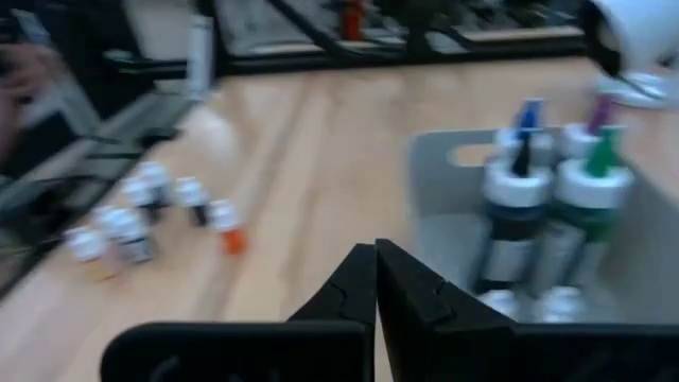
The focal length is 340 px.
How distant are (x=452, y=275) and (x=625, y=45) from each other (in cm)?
34.6

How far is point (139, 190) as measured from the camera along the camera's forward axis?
0.31m

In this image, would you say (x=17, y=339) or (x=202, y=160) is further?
(x=202, y=160)

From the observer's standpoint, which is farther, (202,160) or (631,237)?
(202,160)

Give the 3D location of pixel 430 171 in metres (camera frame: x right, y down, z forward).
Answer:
(0.070, -0.017, 0.274)

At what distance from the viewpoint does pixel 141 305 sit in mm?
257

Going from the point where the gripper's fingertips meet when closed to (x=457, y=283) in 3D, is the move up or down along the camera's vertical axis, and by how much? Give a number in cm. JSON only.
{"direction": "down", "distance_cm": 4.6}

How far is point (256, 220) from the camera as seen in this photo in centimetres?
32.3

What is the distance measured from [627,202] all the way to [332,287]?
0.23 meters

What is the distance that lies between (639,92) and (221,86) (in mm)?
618

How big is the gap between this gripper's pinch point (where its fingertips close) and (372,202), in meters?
0.22

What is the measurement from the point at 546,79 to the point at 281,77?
0.43 m

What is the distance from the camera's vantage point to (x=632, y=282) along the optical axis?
0.679 feet

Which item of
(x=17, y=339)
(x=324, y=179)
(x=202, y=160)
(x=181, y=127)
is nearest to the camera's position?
(x=17, y=339)

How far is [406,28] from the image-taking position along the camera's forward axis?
1.921 ft

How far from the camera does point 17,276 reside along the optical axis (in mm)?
291

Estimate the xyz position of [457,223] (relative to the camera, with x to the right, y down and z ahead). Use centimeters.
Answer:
(9.8, 2.6, 29.2)

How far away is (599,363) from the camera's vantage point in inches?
1.45

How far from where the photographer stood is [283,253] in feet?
0.94

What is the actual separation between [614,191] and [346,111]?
14.08 inches

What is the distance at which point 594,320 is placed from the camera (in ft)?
0.71

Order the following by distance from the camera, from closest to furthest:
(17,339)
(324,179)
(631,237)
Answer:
(631,237)
(17,339)
(324,179)

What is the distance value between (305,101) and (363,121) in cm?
11.7

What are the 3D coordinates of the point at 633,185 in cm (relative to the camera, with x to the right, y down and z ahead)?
(17.5, -0.5, 20.5)

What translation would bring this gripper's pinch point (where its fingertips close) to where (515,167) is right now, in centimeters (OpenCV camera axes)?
(8.0, -3.2, 7.0)

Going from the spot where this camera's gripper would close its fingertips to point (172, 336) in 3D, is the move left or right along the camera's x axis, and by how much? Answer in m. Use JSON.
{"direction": "left", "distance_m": 0.028}

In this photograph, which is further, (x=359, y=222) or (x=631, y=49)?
(x=631, y=49)
